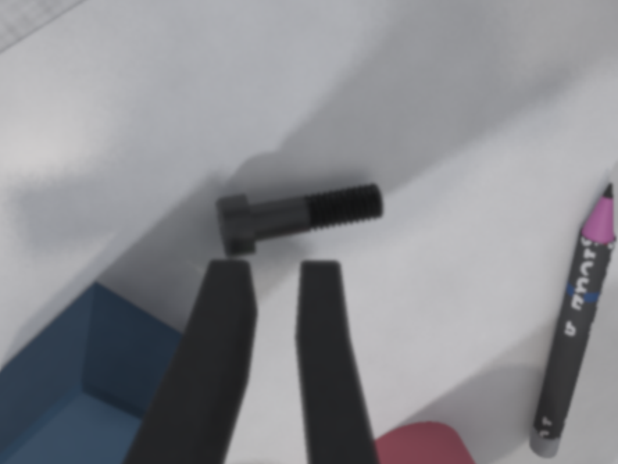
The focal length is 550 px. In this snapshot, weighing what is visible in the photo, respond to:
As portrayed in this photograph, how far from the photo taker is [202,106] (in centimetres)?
12.7

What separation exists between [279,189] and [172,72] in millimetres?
39

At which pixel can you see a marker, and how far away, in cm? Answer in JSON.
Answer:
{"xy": [574, 325], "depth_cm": 18.6}

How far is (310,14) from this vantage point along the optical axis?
12.2 cm

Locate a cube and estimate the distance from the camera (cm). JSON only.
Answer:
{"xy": [68, 411], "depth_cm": 11.5}

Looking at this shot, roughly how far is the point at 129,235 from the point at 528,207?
116 millimetres

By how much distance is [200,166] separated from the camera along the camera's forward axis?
0.134 meters

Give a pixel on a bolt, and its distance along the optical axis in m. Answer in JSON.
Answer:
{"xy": [292, 216], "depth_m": 0.133}

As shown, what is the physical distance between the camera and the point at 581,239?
173 millimetres

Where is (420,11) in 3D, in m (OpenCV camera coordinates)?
(0.027, -0.053, 0.127)

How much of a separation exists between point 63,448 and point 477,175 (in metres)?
0.122

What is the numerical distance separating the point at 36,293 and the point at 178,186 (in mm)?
44

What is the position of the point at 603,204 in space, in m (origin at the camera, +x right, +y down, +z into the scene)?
(0.092, -0.008, 0.165)

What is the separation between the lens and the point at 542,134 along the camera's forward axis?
15.4 cm

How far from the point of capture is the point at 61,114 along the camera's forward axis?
0.395 ft

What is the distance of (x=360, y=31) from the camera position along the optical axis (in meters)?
0.126

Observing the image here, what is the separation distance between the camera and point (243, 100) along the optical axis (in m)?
0.128
